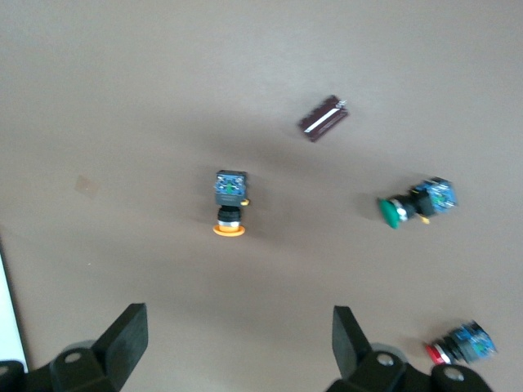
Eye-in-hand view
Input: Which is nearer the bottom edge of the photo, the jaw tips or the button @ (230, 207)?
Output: The jaw tips are nearer the bottom of the photo than the button @ (230, 207).
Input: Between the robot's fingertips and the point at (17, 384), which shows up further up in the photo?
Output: The robot's fingertips are further up in the photo.
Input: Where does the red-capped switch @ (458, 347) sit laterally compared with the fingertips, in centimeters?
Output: Probably 27.7 cm to the right.
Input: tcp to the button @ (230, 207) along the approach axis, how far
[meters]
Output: Estimated 0.231 m.
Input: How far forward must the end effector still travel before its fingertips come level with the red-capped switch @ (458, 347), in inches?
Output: Close to 9.5 in.
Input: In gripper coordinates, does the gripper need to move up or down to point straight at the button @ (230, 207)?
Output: It's up.
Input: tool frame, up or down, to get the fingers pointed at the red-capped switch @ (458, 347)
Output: Move the gripper down.
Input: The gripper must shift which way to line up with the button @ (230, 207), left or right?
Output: It's left for the button @ (230, 207).
